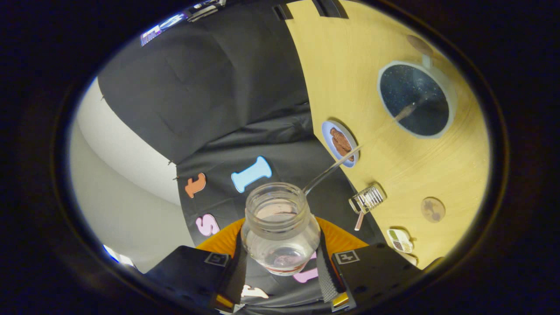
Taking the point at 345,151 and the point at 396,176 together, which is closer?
the point at 396,176

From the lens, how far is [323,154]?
0.814 meters

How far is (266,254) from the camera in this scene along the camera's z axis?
0.092m

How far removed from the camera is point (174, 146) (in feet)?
3.613

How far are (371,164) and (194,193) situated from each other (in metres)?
1.323

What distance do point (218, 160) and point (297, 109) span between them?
0.779 m

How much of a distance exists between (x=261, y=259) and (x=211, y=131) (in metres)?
1.190

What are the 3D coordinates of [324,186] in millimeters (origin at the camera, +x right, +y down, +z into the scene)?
(223, 145, 745)

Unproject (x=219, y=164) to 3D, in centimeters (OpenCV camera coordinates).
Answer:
(-51.6, 1.3, 108.3)

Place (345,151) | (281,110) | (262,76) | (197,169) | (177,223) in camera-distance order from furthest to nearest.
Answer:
(177,223), (197,169), (281,110), (262,76), (345,151)

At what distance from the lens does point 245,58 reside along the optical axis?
0.564 m

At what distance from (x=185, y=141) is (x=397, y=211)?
1.531 m

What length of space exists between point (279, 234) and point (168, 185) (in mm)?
2478

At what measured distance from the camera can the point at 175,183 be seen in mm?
1698

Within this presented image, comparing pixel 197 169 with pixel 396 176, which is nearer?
pixel 396 176

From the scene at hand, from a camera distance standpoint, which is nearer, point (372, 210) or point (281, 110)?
point (372, 210)

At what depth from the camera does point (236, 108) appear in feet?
3.002

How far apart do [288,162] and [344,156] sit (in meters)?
0.419

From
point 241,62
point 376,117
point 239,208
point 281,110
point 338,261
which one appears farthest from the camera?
point 281,110

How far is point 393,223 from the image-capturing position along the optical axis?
34.1 cm

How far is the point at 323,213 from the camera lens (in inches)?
27.14

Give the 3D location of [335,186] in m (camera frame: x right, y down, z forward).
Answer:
(0.277, 0.146, 0.727)

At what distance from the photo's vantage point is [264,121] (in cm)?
104.2
